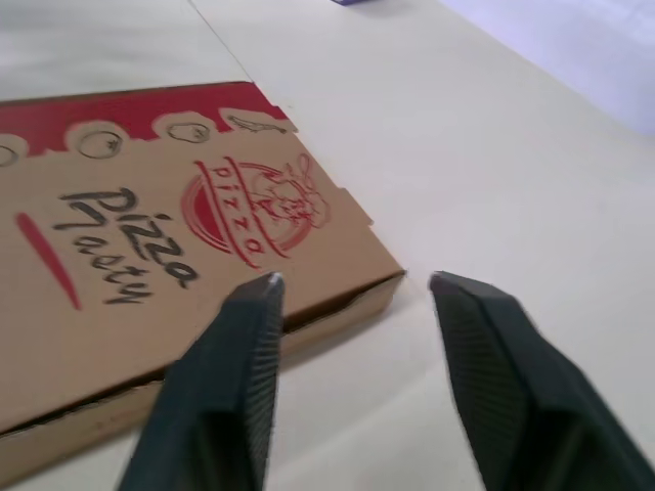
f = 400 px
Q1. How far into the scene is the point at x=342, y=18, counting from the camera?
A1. ~0.481 m

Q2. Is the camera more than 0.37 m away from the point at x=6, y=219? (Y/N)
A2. N

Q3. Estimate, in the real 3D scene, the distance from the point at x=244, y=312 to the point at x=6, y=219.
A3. ~0.158 m

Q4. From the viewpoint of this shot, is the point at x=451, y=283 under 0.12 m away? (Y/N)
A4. Y

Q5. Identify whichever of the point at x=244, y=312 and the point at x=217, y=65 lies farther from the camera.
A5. The point at x=217, y=65

